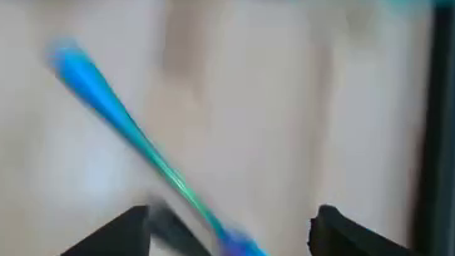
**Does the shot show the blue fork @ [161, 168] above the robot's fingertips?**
yes

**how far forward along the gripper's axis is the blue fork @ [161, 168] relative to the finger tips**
11.6 cm

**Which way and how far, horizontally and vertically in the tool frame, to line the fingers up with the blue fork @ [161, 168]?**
left: 2.7 cm, then down: 3.2 cm

